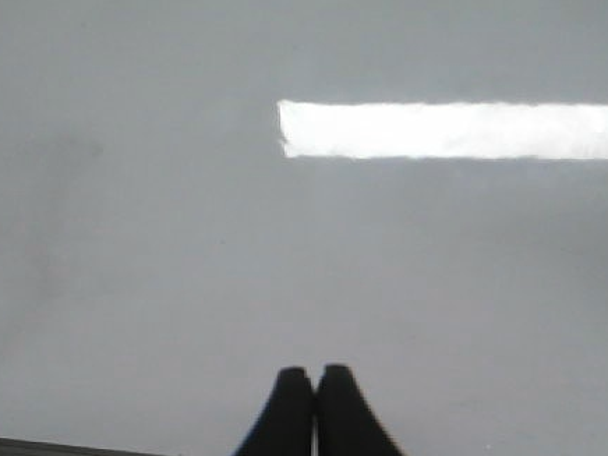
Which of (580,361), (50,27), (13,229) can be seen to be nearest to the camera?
(580,361)

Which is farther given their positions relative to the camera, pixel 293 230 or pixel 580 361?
pixel 293 230

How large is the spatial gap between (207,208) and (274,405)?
220 millimetres

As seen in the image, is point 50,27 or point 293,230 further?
point 50,27

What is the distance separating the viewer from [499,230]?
289mm

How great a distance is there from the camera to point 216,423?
280mm

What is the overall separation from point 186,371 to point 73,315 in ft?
0.19

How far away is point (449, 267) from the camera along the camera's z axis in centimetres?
28.7

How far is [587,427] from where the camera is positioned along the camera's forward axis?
0.857ft

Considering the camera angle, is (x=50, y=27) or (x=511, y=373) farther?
(x=50, y=27)

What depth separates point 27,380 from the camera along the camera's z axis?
29.6cm

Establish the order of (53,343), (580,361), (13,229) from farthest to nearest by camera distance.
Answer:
(13,229), (53,343), (580,361)

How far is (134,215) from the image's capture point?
0.32 metres

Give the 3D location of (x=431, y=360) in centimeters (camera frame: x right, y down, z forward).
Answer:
(5.2, 5.4, 27.6)

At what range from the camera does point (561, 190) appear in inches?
11.47

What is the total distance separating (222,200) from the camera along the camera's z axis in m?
0.31

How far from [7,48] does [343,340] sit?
229 mm

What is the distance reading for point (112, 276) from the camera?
1.006 ft

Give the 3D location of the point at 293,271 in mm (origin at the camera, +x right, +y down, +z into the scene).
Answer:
(-5, 19, 295)

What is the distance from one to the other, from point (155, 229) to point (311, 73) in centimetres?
10.4

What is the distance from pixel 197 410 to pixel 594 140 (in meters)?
0.20

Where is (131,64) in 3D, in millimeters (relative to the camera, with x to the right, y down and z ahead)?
(-85, -81, 341)

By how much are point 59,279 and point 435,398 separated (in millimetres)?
172
